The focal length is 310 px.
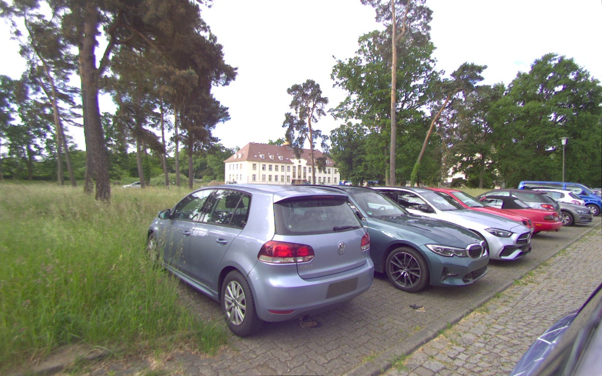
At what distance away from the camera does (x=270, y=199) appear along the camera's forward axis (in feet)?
10.5

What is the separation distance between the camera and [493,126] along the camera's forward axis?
2202 inches

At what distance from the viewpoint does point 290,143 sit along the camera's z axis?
60528mm

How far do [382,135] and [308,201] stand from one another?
176 ft

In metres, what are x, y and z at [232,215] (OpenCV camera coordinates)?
(-0.73, 0.34, 3.50)

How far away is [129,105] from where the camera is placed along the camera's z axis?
10.7 meters

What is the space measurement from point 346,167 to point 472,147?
97.5ft

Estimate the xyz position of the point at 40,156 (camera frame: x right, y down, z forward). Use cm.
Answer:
(-6533, -678, 7938)

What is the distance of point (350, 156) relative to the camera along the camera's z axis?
79.1 metres

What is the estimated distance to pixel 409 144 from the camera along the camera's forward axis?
48609 mm

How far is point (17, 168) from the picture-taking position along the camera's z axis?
74193mm

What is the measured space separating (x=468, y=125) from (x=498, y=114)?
49.1 feet

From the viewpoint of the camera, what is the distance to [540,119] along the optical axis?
61.6m

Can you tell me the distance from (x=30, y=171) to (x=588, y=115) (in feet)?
402

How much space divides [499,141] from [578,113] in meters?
13.3

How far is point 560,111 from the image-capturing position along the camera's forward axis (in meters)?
54.8

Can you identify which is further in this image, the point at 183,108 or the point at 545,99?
the point at 545,99

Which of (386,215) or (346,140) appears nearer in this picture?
(386,215)

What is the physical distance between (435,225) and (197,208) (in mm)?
3518

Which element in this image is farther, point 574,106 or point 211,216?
point 574,106

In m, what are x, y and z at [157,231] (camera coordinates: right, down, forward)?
(-2.20, 0.72, 4.91)

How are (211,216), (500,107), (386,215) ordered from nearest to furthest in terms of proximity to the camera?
(211,216) → (386,215) → (500,107)

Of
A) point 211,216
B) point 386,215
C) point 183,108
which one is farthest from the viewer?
point 183,108
